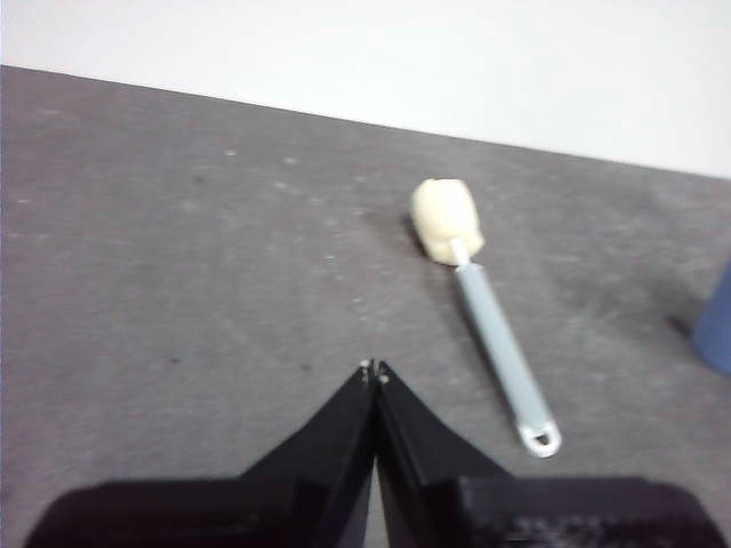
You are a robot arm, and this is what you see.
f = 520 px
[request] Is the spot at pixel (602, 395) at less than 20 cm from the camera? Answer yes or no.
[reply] no
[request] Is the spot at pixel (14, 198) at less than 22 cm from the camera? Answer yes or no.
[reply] no
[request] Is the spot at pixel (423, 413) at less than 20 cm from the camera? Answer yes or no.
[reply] yes
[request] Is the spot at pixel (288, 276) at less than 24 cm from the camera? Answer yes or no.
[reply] no
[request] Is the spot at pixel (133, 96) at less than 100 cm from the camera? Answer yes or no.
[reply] yes
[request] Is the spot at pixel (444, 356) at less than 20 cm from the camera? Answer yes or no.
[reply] no
